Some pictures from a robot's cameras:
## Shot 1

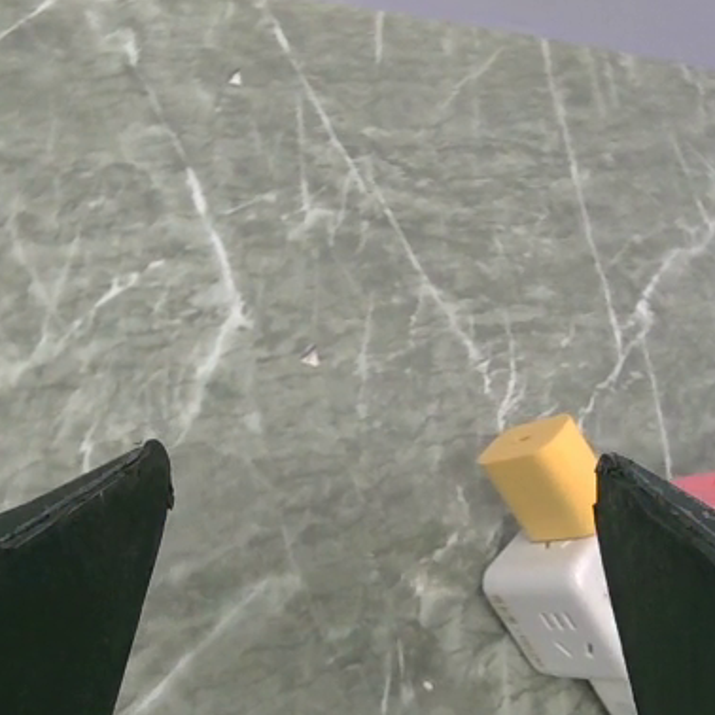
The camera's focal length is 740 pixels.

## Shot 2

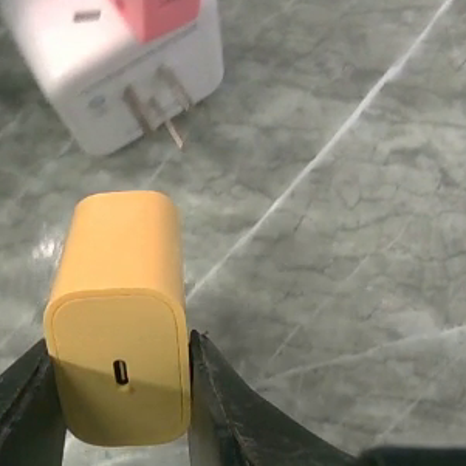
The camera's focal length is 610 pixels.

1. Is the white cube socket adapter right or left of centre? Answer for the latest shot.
left
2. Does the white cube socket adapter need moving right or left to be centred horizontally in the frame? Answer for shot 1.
left
